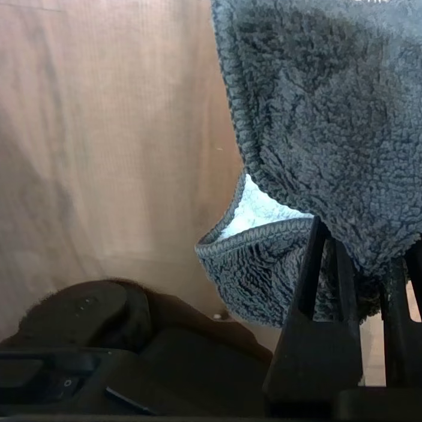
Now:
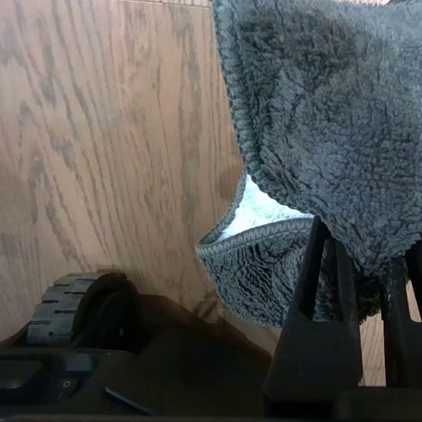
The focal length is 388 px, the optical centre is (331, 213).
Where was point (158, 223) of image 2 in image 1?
[35, 216]
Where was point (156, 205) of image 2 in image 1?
[32, 199]
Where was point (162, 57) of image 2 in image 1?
[23, 54]
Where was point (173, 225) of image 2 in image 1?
[50, 219]
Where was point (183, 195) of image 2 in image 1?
[57, 190]
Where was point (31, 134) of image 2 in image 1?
out of view
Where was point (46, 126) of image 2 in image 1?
out of view
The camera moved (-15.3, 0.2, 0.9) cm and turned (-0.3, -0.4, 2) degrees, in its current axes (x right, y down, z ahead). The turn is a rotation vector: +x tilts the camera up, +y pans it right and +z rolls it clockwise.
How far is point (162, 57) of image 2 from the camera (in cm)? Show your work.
In image 1: (23, 54)
Lens distortion: small
Without the rotation = (23, 54) rotated by (0.3, 0.4, -2) degrees = (21, 63)
Shift in x = 21 - 162 = -141 px
Pixels from centre = 21 - 331 = -310 px
Depth = (focal length * move right - pixels from centre * move ahead) / shift = (388 * (-15.3) - (-310) * 0.9) / (-141) = (-5936.4 - (-279)) / (-141) = -5657.4 / (-141) = 40.1 cm
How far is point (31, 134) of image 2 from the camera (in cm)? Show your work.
In image 1: out of view, so can't triangulate
Depth by eye ~ 43.0 cm
